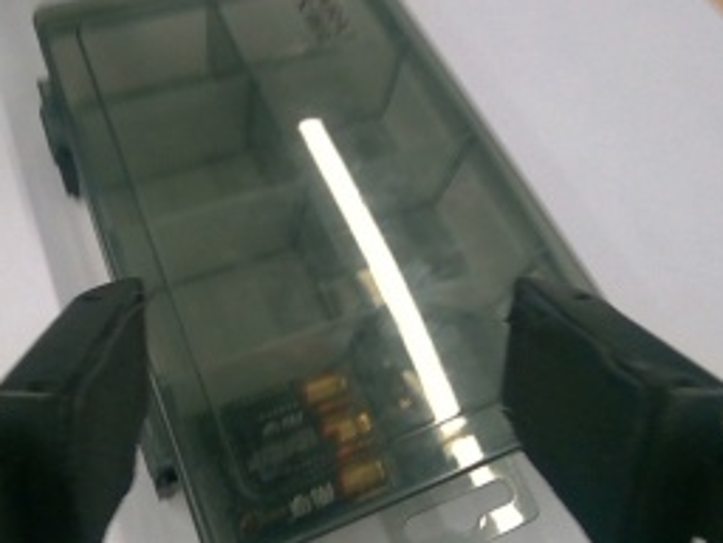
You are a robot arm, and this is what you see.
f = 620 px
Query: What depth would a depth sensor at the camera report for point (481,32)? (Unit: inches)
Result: 12.3
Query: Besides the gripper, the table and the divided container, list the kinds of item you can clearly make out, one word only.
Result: batteries
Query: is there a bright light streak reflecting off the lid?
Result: yes, a long white one
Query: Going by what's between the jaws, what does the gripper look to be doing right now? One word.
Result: grasping
